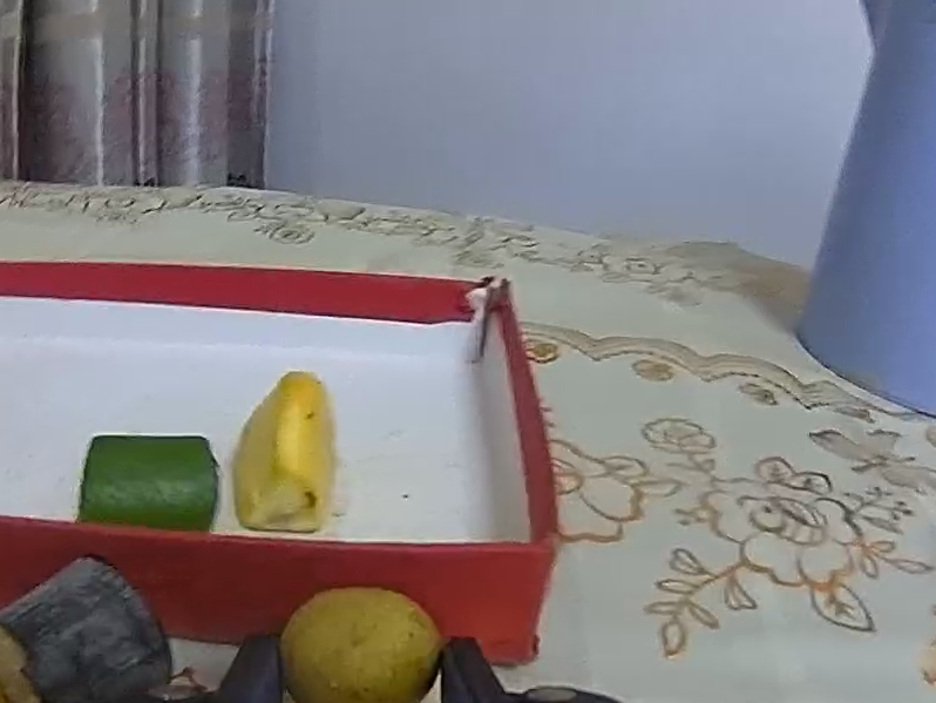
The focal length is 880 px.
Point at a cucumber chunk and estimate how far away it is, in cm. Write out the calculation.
Position in the image: (144, 481)
Edge pixels: (82, 475), (219, 485)
Span in the image = √((219 − 82)² + (485 − 475)²) = 137 px
Real span ≈ 3.5 cm
Depth = focal length × real span ÷ span in the image = 880 × 3.5 ÷ 137 = 22.5 cm
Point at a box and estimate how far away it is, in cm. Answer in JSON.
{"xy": [36, 539], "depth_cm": 18.8}
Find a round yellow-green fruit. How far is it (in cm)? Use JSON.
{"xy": [360, 656], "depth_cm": 13.3}
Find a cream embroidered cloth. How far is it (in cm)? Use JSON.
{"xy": [859, 545], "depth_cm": 25.9}
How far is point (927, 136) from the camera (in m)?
0.35
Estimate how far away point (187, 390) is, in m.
0.33
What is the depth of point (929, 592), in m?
0.24
